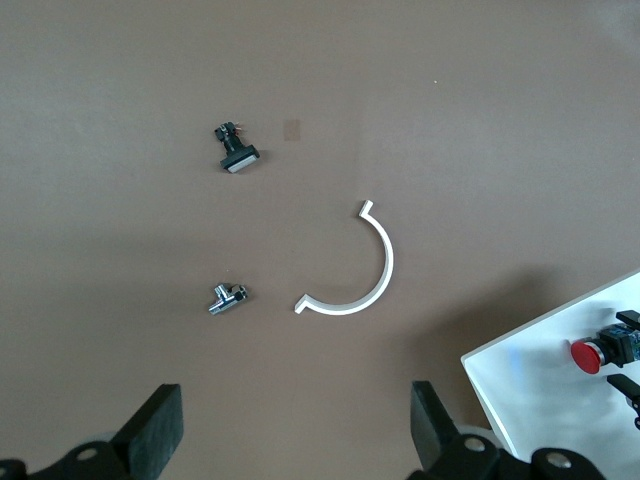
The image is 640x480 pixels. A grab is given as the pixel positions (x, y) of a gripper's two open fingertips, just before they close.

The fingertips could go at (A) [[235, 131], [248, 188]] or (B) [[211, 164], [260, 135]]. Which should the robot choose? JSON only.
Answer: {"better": "B", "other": "slips"}

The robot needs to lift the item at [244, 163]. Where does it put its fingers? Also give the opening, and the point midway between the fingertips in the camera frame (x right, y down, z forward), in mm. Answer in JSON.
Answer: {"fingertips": [[211, 166], [262, 137]], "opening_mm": 83, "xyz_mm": [-120, -129, 541]}

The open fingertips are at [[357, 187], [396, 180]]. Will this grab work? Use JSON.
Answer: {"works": false, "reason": "misses"}

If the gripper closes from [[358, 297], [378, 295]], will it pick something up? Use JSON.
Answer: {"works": false, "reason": "finger_hits_object"}

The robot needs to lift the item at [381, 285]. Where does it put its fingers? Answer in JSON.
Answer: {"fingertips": [[369, 281], [387, 292]]}

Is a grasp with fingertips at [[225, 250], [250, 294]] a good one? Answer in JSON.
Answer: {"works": false, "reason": "slips"}

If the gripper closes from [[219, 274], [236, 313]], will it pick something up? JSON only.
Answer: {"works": true}

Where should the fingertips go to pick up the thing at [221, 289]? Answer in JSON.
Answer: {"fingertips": [[216, 278], [234, 311]]}

